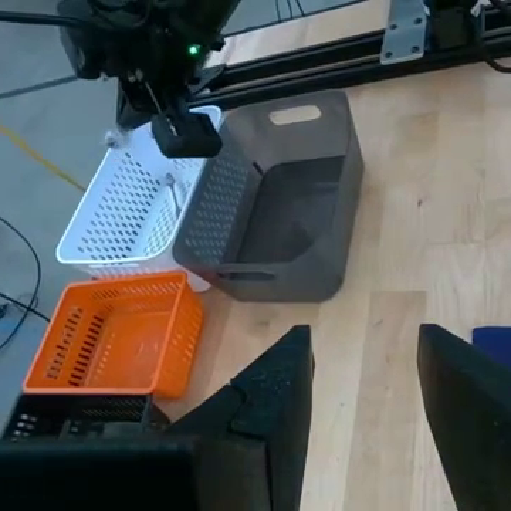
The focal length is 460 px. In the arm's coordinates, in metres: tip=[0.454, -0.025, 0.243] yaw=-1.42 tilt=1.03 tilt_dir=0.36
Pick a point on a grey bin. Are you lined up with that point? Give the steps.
Grey bin: pixel (288, 213)
Where the gripper would land if lowered straight down: (459, 504)
Error right in the picture: about -0.124 m
Error up in the picture: about 0.279 m
Picture right, in the arm's axes = (cos(yaw), sin(yaw)) = (cos(-1.42), sin(-1.42)) = (0.150, -0.989)
Picture up, in the arm's axes = (-sin(yaw), cos(yaw)) = (0.989, 0.150)
Move = error right * picture right + error up * picture up = -0.124 * (0.150, -0.989) + 0.279 * (0.989, 0.150) = (0.257, 0.164) m
Goal = tip + move = (0.454, -0.025) + (0.257, 0.164) = (0.711, 0.139) m
Length of the move = sqrt(0.257^2 + 0.164^2) = 0.305 m
Lined up (within 0.02 m)? 0.305 >= 0.02, so no
